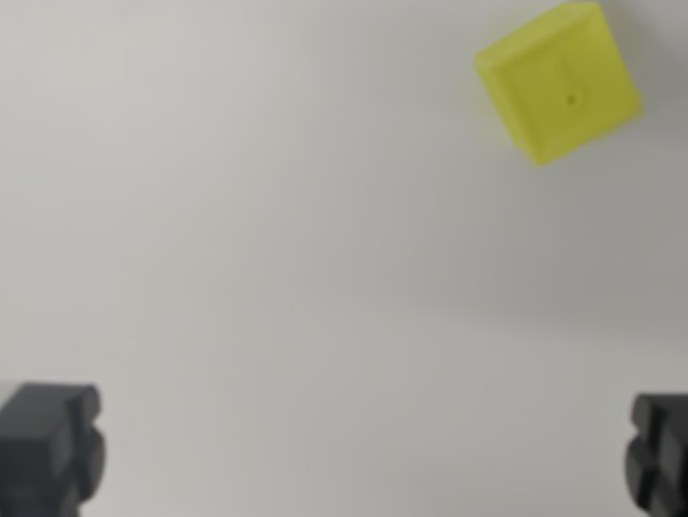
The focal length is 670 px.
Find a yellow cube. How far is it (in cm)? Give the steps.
Pixel: (557, 80)
Opposite edges: (530, 22), (590, 139)
Size in pixels = sqrt((590 - 530)^2 + (139 - 22)^2) = 131 px
Real size: about 6.6 cm
Distance = focal length * real size / size in pixels = 670 * 6.6 / 131 = 33.8 cm
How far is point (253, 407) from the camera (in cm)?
41.7
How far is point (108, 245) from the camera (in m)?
0.38
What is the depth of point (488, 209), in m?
0.38
